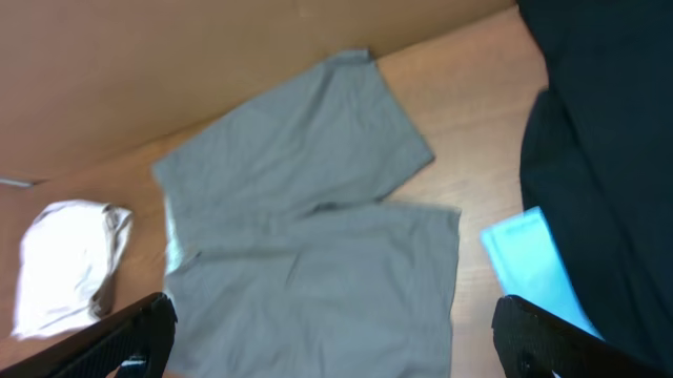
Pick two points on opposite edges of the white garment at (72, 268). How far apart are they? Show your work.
Physical span ≈ 26.0 cm
Opposite edges: (66, 329), (80, 201)
Span in the image = √((80 − 66)² + (329 − 201)²) = 129 px
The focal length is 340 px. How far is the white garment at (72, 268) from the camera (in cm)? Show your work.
Distance from the camera = focal length × physical span ÷ span in the image = 340 × 26.0 ÷ 129 = 68.5 cm
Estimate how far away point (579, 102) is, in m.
0.448
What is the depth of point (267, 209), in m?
0.615
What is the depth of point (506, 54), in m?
0.526
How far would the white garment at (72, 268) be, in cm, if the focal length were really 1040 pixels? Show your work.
Distance from the camera = focal length × physical span ÷ span in the image = 1040 × 26.0 ÷ 129 = 209.6 cm
